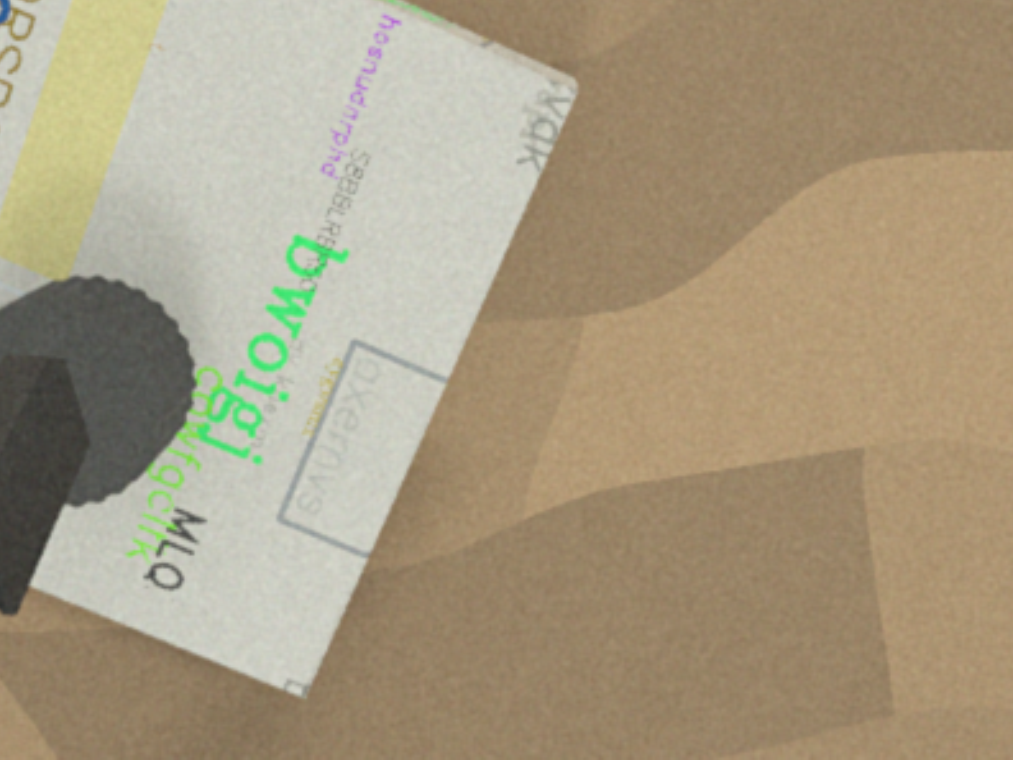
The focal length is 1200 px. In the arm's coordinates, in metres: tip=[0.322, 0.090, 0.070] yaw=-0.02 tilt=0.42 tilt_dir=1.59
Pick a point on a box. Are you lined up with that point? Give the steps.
Box: at (182, 182)
Spot straight below the gripper: (610, 199)
Error right in the image ≈ -0.063 m
Error up in the image ≈ 0.006 m
Image right, in the arm's axes = (cos(yaw), sin(yaw)) = (cos(-0.02), sin(-0.02)) = (1.000, -0.020)
Image up, in the arm's axes = (-sin(yaw), cos(yaw)) = (0.020, 1.000)
Move = error right × image right + error up × image up = -0.063 × (1.000, -0.020) + 0.006 × (0.020, 1.000) = (-0.063, 0.007) m
New position = tip + move = (0.322, 0.090) + (-0.063, 0.007) = (0.259, 0.097) m
Length of the move = √((-0.063)² + 0.007²) = 0.063 m
Lined up (within 0.02 m)? 0.063 ≥ 0.02, so no
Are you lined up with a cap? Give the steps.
Cap: at (108, 367)
Spot straight below the gripper: (610, 199)
Error right in the image ≈ -0.070 m
Error up in the image ≈ -0.017 m
Image right, in the arm's axes = (cos(yaw), sin(yaw)) = (cos(-0.02), sin(-0.02)) = (1.000, -0.020)
Image up, in the arm's axes = (-sin(yaw), cos(yaw)) = (0.020, 1.000)
Move = error right × image right + error up × image up = -0.070 × (1.000, -0.020) + (-0.017) × (0.020, 1.000) = (-0.070, -0.016) m
New position = tip + move = (0.322, 0.090) + (-0.070, -0.016) = (0.252, 0.074) m
Length of the move = √((-0.070)² + (-0.016)²) = 0.072 m
Lined up (within 0.02 m)? 0.072 ≥ 0.02, so no
